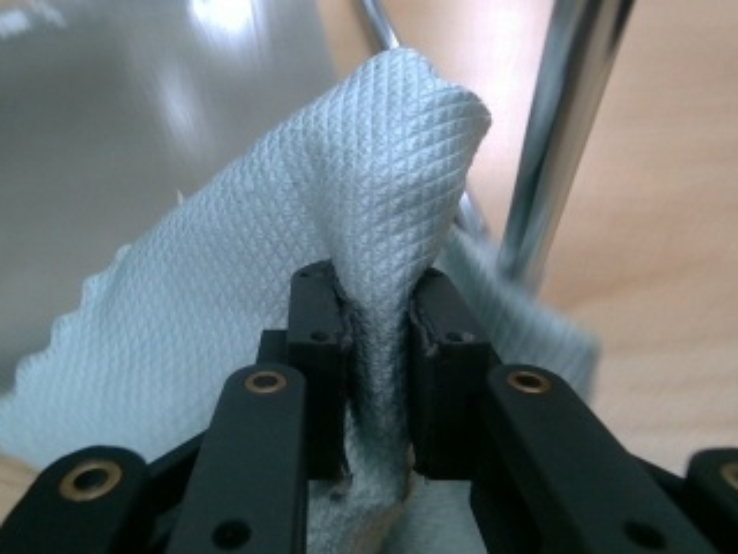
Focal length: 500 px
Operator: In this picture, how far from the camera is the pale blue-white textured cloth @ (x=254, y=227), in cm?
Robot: That's 10.0 cm.
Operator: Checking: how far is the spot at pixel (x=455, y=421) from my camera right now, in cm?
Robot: Maybe 7.7 cm.
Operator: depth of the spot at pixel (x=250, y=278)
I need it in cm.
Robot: Roughly 10.2 cm from the viewpoint.
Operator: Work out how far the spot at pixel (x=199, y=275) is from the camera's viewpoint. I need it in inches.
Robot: The spot at pixel (x=199, y=275) sits about 4.2 in away.
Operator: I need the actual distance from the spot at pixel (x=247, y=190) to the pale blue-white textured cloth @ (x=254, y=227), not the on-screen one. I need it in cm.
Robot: The distance is about 0.7 cm.
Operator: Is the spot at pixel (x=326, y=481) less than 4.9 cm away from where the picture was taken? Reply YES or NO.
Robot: NO
